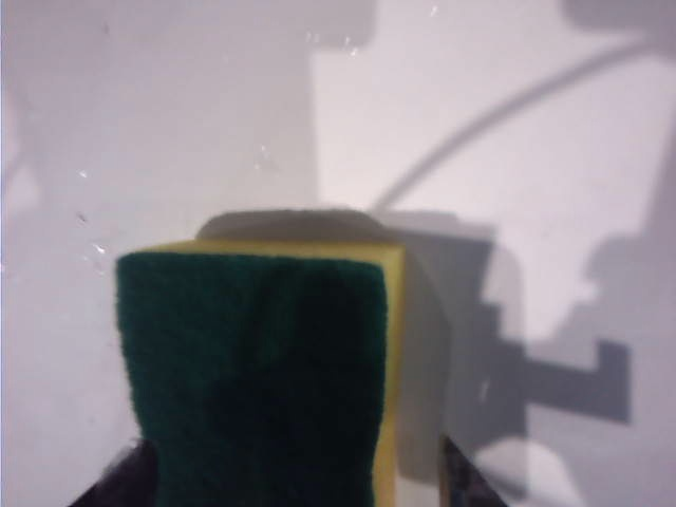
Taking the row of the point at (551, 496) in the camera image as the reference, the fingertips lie above it.
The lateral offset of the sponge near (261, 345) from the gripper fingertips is 0.010m left.
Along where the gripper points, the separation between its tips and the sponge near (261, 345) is 0.018m.
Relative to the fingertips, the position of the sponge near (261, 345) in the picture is higher.
